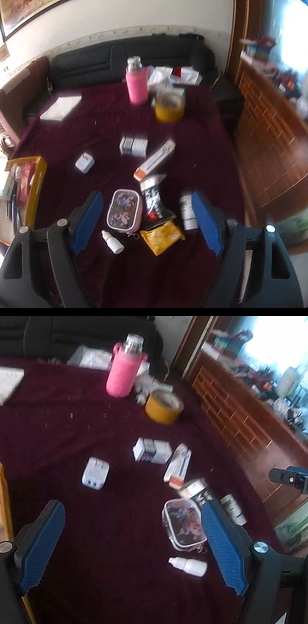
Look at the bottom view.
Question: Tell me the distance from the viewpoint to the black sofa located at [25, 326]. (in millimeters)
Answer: 1149mm

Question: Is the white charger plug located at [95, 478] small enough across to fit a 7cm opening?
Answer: yep

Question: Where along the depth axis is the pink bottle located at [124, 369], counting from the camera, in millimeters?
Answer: 582mm

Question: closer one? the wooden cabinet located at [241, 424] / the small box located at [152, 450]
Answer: the small box

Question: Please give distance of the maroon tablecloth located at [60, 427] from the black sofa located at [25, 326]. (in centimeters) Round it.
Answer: 115cm

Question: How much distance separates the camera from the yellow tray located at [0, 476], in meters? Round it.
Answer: 0.29m

